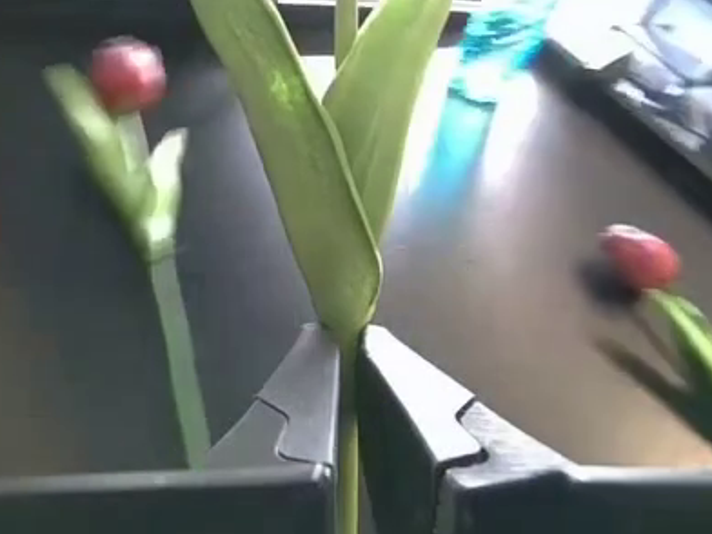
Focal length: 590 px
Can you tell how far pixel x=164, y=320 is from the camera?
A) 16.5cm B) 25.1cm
B) 25.1cm
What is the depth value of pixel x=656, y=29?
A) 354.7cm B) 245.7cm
A) 354.7cm
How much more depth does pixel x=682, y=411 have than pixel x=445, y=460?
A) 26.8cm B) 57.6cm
A) 26.8cm
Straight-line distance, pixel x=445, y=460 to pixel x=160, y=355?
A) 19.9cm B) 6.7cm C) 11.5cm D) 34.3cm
A) 19.9cm
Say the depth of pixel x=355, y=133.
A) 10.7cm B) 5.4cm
A) 10.7cm
